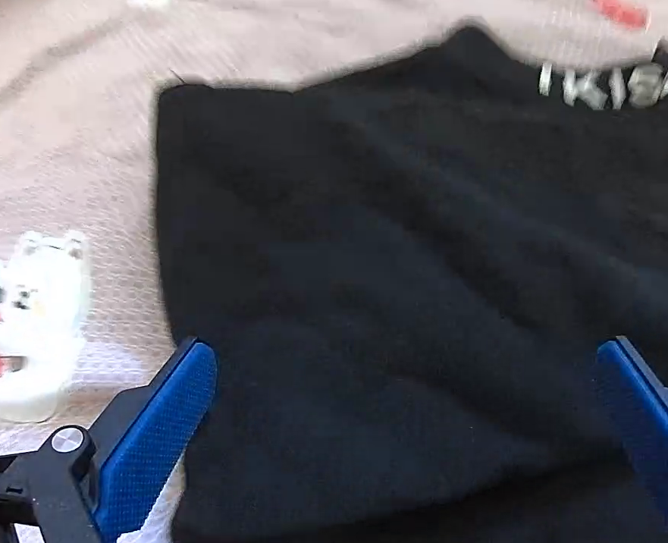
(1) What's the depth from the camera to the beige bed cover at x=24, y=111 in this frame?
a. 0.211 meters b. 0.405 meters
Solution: a.
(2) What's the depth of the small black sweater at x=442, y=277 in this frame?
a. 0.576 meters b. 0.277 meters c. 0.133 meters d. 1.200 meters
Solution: c.
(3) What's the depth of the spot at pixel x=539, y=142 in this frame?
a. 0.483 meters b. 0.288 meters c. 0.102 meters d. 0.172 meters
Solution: d.
